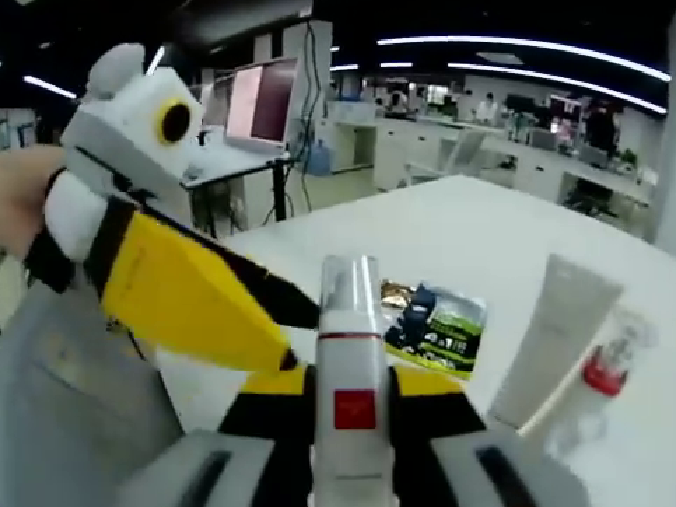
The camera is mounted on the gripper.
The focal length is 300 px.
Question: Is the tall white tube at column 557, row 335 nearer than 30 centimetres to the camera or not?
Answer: Yes

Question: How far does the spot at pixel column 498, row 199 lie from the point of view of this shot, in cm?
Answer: 85.4 centimetres from the camera.

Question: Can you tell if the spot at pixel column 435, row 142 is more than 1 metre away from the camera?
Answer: Yes

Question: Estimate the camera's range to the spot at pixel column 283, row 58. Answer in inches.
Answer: About 23.2 inches from the camera.

